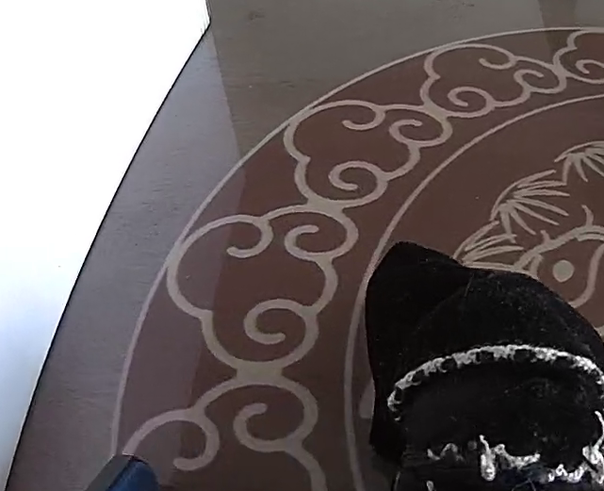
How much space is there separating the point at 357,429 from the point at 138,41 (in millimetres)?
144

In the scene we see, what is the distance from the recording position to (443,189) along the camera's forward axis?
161mm

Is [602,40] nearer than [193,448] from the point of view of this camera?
No

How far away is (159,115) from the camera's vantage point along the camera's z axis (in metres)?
0.20

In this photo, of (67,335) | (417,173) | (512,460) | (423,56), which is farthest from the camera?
(423,56)

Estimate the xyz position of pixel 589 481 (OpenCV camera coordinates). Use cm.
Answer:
(4.4, 3.7, 7.8)

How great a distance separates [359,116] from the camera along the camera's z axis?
0.19 metres

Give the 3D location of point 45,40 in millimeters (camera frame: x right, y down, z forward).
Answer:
(-67, -52, 133)

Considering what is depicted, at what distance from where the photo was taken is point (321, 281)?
0.14 metres

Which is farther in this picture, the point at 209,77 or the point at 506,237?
the point at 209,77

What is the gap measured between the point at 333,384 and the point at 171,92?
137 millimetres

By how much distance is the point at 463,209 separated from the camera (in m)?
0.15

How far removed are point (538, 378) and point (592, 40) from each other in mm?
183

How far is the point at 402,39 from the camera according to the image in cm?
21.9

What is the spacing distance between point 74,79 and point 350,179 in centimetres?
8.5

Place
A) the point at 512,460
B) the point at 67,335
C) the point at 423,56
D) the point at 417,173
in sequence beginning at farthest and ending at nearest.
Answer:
the point at 423,56 → the point at 417,173 → the point at 67,335 → the point at 512,460

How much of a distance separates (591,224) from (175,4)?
169 mm

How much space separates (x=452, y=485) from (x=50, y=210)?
11.7 cm

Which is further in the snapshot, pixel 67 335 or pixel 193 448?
pixel 67 335

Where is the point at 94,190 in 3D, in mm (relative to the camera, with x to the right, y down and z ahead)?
(-62, -17, 164)

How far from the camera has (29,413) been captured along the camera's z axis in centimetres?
13.0

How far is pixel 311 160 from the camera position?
17.5 centimetres

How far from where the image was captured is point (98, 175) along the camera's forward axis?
0.17m
